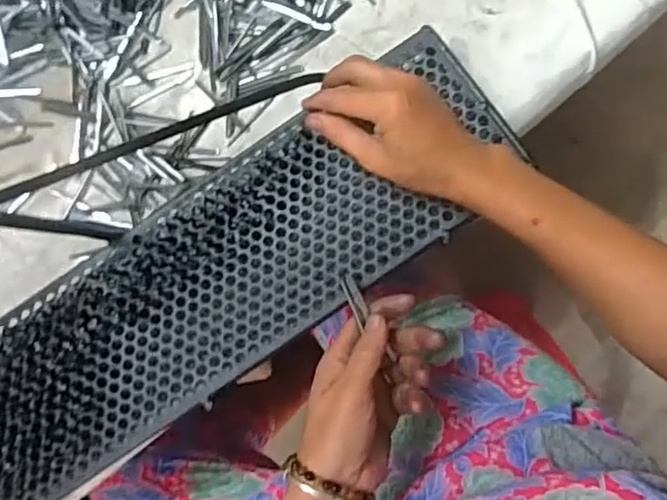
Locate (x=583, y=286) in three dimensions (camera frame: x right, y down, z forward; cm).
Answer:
(16.8, 2.2, 39.2)

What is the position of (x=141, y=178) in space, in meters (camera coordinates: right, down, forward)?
(-0.172, -0.069, 0.546)

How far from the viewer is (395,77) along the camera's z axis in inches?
14.98

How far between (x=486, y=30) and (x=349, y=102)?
0.609ft

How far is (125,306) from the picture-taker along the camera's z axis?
1.562 feet

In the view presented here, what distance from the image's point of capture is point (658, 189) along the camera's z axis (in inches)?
42.52

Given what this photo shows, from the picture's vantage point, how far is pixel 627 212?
3.646 ft

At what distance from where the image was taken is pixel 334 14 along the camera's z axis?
51.9 cm

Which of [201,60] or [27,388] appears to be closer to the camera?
[27,388]

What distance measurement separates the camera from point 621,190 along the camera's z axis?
1109 mm

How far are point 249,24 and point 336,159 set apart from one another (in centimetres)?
17.5

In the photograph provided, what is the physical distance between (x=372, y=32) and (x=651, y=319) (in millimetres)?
326

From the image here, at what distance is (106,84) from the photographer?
0.554 metres

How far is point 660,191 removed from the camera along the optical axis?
1.079 m

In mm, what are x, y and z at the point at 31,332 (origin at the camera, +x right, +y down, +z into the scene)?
(-226, 57, 476)

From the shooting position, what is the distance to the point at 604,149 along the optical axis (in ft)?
3.638

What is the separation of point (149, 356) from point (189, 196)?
0.409ft

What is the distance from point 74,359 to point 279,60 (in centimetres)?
29.6

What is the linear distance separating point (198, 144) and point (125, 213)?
0.091 m
